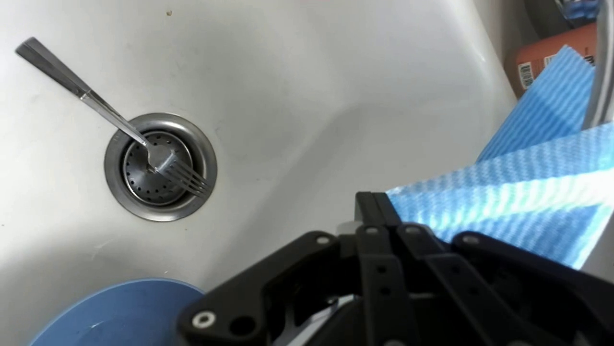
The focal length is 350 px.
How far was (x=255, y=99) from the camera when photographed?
433 mm

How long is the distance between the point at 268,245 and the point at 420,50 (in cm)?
29.6

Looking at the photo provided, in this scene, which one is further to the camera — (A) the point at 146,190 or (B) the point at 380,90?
(B) the point at 380,90

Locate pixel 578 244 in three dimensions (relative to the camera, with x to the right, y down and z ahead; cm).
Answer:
(12.0, 3.1, 15.7)

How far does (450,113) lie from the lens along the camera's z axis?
455mm

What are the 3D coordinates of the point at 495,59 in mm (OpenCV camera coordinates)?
(219, -136, 414)

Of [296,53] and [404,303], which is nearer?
[404,303]

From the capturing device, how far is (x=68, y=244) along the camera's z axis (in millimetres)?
310

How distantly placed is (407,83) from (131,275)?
0.389 meters

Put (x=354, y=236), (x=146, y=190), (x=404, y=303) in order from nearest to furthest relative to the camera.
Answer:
(x=404, y=303) → (x=354, y=236) → (x=146, y=190)

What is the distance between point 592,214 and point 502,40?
37.7 cm

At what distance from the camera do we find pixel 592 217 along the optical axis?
156 millimetres

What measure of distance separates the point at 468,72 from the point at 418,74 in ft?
0.191

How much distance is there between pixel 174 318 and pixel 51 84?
237 mm

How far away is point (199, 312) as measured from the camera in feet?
0.286

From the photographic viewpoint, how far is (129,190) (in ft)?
1.150

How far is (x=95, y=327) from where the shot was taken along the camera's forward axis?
0.309 metres

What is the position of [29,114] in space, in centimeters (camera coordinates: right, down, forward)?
(-23.6, -5.1, 29.6)

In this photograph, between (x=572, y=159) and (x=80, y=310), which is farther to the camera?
(x=80, y=310)

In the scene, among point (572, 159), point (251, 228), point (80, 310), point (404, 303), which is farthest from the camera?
point (251, 228)

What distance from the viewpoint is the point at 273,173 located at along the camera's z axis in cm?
44.4

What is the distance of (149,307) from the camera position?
1.065 ft

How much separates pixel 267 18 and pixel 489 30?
27.2cm
